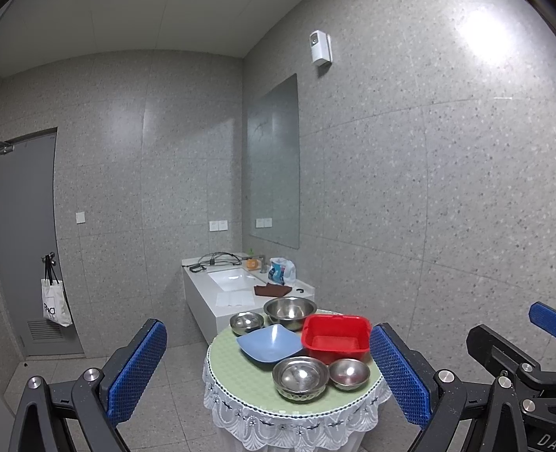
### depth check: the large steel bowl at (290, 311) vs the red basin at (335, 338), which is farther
The large steel bowl is further.

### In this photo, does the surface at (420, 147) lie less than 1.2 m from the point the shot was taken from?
Yes.

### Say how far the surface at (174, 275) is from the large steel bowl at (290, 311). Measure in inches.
Around 54.8 in.

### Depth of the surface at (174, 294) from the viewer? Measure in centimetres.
Depth: 196.0 cm.

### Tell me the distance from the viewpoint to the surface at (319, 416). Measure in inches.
The depth is 17.4 in.

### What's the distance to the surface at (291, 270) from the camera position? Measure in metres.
It's roughly 1.490 m from the lens.

